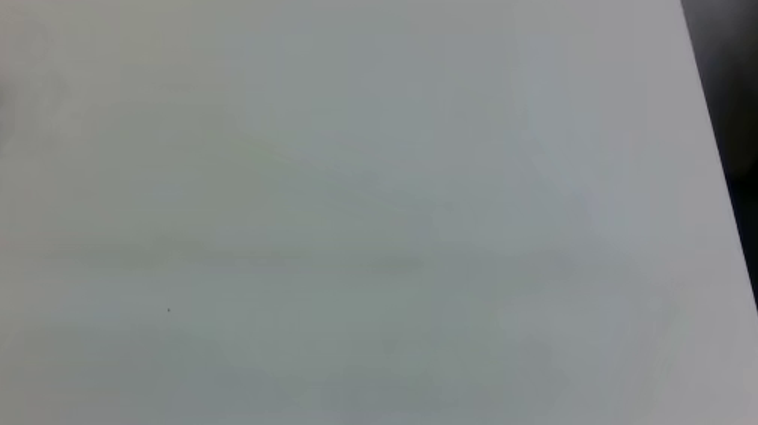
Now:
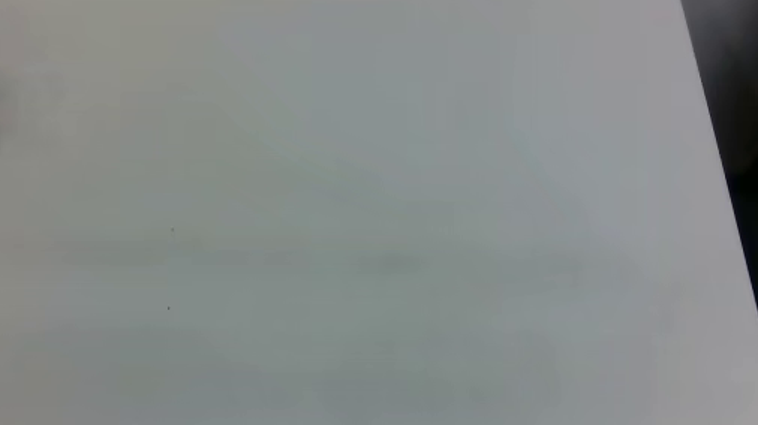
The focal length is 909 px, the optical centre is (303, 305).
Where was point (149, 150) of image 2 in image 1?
[148, 152]
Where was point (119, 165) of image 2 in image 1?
[119, 167]
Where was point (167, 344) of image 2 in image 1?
[166, 346]
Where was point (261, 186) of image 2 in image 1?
[261, 187]
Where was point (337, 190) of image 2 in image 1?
[337, 192]
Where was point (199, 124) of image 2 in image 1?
[199, 126]
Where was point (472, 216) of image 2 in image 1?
[472, 217]
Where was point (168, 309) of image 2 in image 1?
[168, 310]
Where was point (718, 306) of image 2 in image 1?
[717, 306]
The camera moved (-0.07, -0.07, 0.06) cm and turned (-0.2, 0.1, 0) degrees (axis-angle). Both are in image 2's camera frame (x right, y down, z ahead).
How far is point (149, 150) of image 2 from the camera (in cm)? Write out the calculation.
Match in image 1: (148, 152)
Lens distortion: small
Corrected for the turn = (148, 152) rotated by (0.2, -0.1, 0) degrees = (146, 149)
Shift in x = 146 - 149 = -3 px, too small to triangulate
Depth: about 58.1 cm
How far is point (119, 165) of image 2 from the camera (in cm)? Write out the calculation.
Match in image 1: (119, 167)
Lens distortion: small
Corrected for the turn = (119, 167) rotated by (0.2, -0.1, 0) degrees = (117, 164)
Shift in x = 117 - 119 = -2 px, too small to triangulate
Depth: about 57.4 cm
